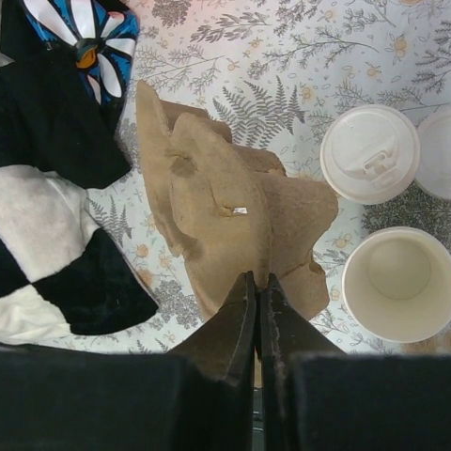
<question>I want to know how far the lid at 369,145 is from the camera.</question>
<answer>36.2 centimeters</answer>
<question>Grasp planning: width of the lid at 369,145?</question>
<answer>8.5 centimeters</answer>
